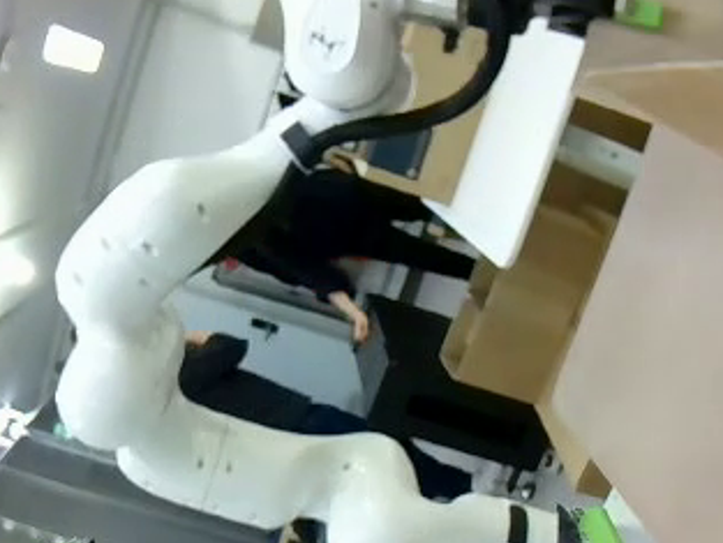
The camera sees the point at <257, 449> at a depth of 0.90 meters.
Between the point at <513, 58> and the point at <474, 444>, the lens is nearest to the point at <513, 58>.
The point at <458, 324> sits 2.59 meters from the camera.
